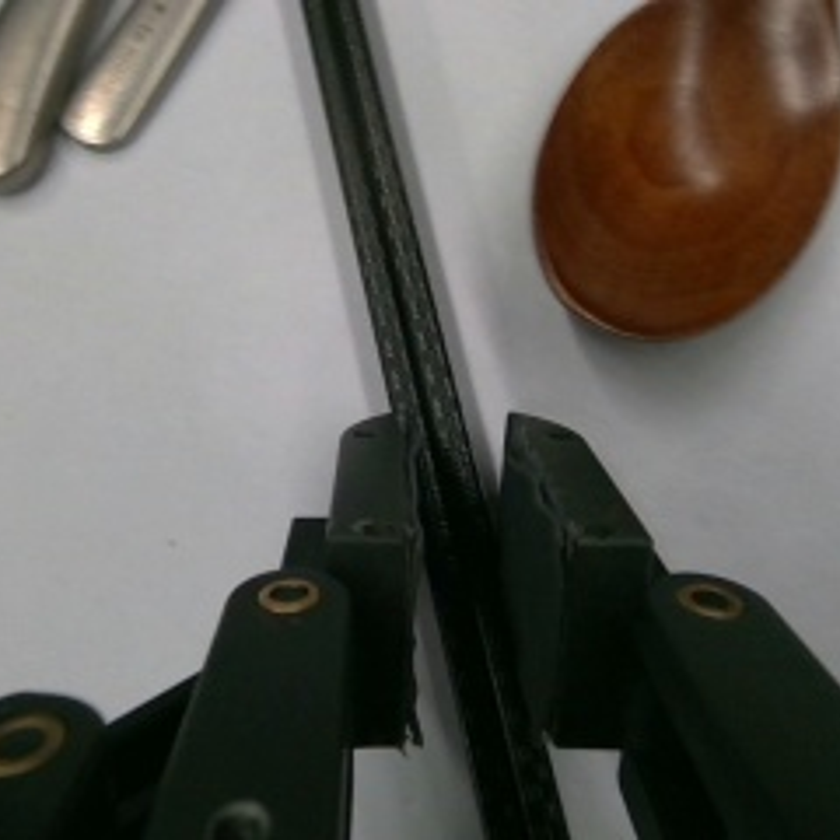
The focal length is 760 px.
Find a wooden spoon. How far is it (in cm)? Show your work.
Position in the image: (691, 159)
Endpoints: (537, 169), (838, 169)
Size in pixels = 838 - 537 = 301 px
Physical size ≈ 4.4 cm
Distance from the camera = focal length × physical size / size in pixels = 760 × 4.4 / 301 = 11.1 cm
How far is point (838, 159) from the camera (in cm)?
11.1
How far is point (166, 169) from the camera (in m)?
0.127
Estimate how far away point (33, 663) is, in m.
0.110
